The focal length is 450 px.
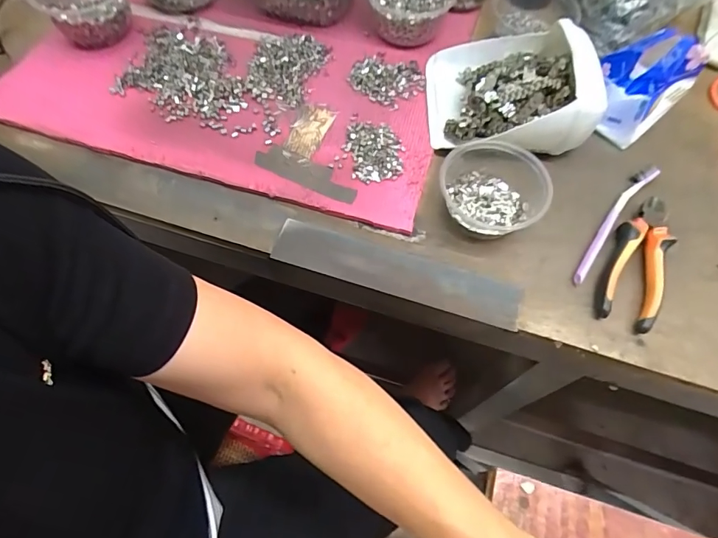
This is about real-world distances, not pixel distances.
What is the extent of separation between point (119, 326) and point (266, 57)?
1.363 feet

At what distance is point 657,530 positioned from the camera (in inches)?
15.13

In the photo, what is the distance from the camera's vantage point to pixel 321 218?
1.553 ft

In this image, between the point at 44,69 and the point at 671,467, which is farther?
the point at 671,467

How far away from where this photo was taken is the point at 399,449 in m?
0.29

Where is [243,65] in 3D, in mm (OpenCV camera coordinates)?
(-142, -251, 550)

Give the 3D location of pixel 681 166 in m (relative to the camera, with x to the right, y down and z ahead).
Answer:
(0.364, -0.116, 0.504)

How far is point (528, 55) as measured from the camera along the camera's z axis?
511 millimetres

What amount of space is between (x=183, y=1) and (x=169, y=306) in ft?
1.63

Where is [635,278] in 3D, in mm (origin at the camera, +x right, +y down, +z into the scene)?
(272, 9, 440)

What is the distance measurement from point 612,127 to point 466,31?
256 mm

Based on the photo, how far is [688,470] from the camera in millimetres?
871

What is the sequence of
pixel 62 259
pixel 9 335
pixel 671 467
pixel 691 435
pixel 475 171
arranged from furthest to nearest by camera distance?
pixel 691 435 → pixel 671 467 → pixel 475 171 → pixel 62 259 → pixel 9 335

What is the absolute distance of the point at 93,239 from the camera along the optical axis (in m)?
0.24

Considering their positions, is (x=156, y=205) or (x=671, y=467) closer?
(x=156, y=205)

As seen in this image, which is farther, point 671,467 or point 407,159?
point 671,467

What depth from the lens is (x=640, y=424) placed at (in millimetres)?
1023

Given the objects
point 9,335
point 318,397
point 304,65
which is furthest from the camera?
point 304,65

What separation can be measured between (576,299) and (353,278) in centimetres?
22.0

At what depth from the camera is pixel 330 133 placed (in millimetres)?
506

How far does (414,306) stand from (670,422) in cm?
90.8

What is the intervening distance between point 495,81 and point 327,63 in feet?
0.66

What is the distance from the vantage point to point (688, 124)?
0.54 metres
